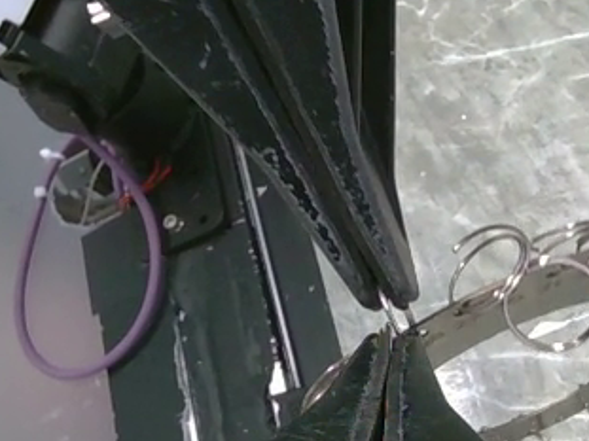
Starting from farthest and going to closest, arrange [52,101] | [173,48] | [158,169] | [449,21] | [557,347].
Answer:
[158,169] → [449,21] → [52,101] → [557,347] → [173,48]

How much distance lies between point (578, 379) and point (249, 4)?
0.999 ft

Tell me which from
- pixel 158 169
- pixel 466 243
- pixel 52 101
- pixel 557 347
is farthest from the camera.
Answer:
pixel 158 169

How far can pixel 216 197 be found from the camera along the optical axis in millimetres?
516

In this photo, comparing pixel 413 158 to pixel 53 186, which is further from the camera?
pixel 53 186

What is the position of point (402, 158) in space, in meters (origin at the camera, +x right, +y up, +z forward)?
(0.069, 0.039, 0.470)

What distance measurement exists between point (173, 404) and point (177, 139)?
0.184 m

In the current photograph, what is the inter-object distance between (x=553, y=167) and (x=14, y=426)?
392mm

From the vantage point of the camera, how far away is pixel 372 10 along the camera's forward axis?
174 mm

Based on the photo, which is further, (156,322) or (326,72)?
(156,322)

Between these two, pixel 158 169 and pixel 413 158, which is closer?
pixel 413 158

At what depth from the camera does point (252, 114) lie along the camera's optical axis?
0.138 m

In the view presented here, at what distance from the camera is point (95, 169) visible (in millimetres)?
579

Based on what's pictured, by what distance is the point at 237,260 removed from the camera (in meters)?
0.497

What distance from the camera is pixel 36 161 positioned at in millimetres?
623

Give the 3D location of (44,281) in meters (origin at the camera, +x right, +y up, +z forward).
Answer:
(-0.177, -0.044, 0.568)

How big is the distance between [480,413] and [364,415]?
30.7 cm

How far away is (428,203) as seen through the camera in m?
0.448

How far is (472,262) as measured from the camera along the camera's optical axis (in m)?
0.418

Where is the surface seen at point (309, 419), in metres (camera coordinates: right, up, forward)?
(0.002, -0.026, 0.098)

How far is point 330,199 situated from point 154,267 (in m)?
0.377

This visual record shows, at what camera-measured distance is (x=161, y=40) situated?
0.434 feet

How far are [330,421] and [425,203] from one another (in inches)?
14.28
